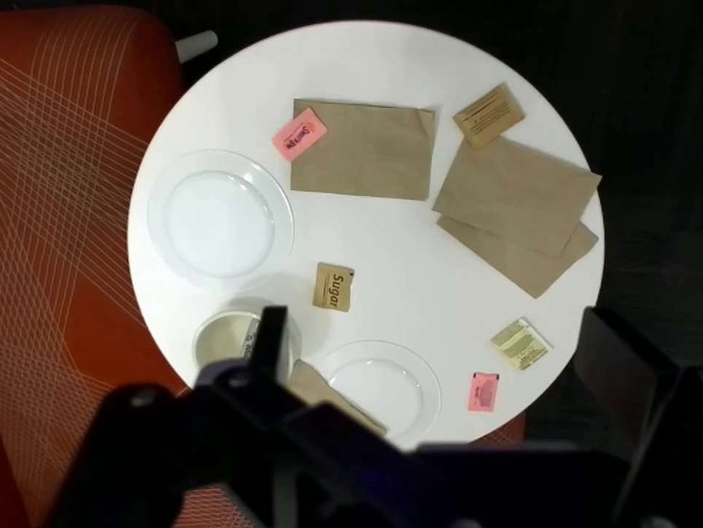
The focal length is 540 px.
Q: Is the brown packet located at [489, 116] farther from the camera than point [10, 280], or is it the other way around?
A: Point [10, 280].
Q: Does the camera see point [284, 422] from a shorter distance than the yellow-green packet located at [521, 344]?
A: Yes.
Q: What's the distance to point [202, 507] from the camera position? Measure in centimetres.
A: 120.0 centimetres.
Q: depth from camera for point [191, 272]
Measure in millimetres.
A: 696 millimetres.
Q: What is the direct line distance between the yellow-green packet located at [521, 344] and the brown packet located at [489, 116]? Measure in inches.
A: 12.0 inches.
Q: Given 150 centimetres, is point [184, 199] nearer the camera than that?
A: Yes.
